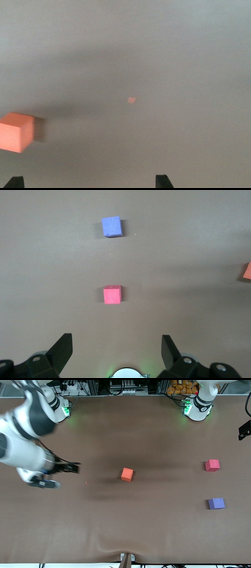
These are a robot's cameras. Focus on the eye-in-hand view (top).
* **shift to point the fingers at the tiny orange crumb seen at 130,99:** Right 6.9cm and up 1.9cm
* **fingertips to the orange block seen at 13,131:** 35.0cm
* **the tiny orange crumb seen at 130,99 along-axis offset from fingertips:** 31.3cm
